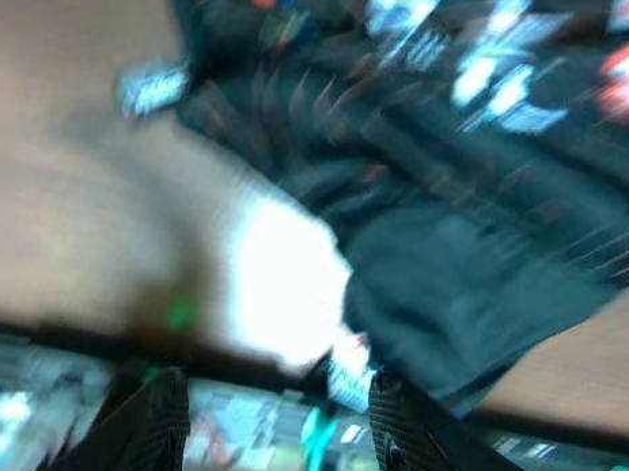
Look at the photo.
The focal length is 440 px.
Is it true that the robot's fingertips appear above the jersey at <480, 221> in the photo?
no

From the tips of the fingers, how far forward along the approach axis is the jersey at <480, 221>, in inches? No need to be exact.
7 in

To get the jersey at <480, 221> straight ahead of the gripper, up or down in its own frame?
down

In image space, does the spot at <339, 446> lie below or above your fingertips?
below

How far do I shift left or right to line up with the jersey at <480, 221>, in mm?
125 mm to the right

